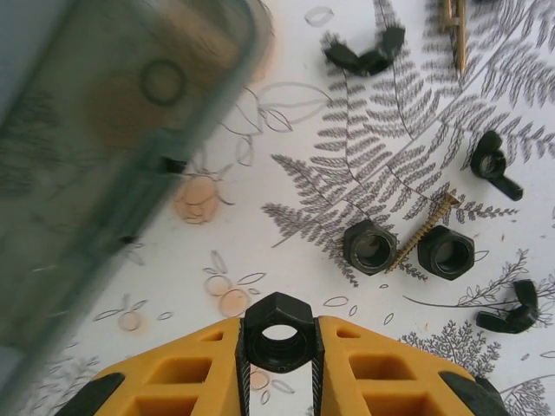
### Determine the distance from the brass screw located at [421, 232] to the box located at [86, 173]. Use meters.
0.127 m

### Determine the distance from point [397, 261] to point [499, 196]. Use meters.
0.047 m

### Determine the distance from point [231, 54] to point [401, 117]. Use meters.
0.065 m

